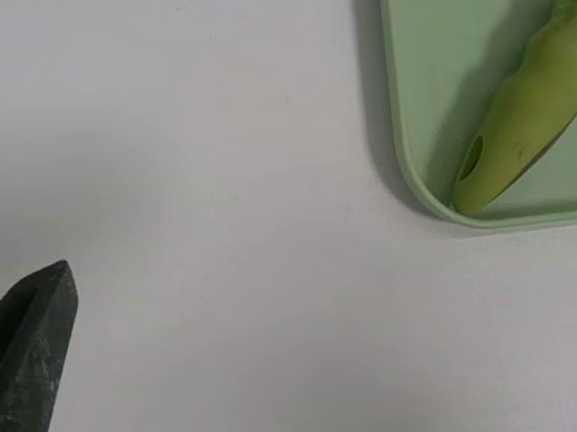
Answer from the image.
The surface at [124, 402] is 0cm above the table.
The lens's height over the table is 25cm.
